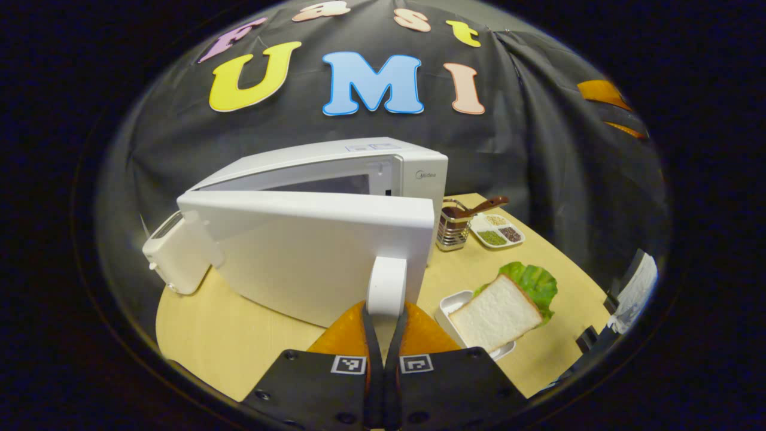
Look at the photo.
The white handle near (386,286) has a width of one inch.
The distance between the camera and the white handle near (386,286) comes out to five inches.
Taking depth into account, the small white tray near (450,302) and the microwave near (371,164) are twelve inches apart.
